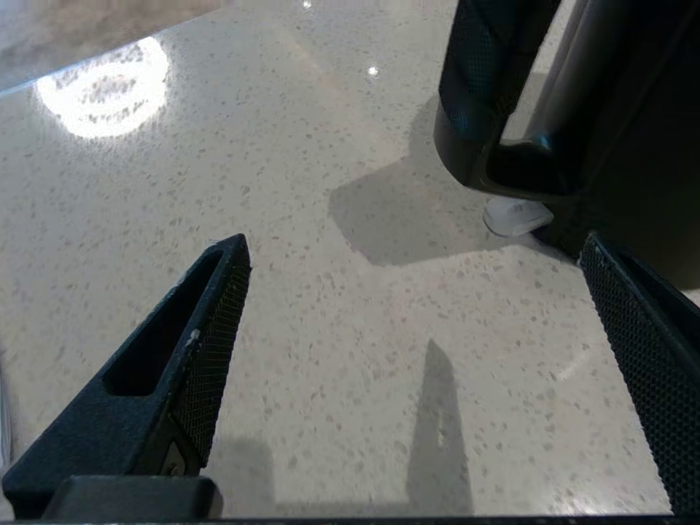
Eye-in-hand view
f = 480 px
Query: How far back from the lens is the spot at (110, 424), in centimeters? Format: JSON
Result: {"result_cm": 7}
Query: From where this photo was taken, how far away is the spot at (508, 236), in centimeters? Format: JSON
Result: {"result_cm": 23}
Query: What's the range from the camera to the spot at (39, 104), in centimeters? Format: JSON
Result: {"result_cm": 30}
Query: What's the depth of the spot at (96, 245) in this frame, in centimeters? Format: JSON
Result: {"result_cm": 24}
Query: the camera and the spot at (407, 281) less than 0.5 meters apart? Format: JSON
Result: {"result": true}
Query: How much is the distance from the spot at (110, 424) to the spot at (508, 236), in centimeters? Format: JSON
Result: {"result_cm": 20}
